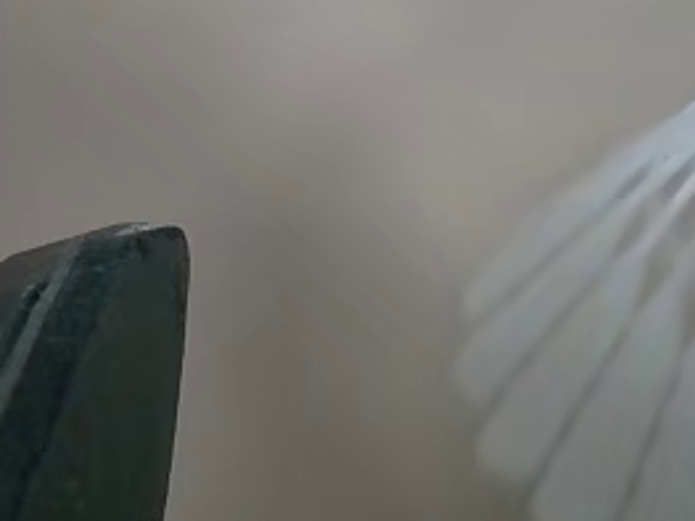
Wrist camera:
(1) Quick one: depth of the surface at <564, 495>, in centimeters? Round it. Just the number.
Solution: 12
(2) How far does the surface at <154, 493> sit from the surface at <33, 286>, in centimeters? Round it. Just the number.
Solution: 2
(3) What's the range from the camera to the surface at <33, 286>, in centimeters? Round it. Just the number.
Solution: 8
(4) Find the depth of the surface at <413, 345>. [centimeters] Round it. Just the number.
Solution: 13
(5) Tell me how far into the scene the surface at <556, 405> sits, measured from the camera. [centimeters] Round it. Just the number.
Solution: 13
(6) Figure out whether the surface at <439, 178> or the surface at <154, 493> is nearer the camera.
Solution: surface at <154, 493>
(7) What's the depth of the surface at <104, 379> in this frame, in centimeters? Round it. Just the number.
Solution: 8
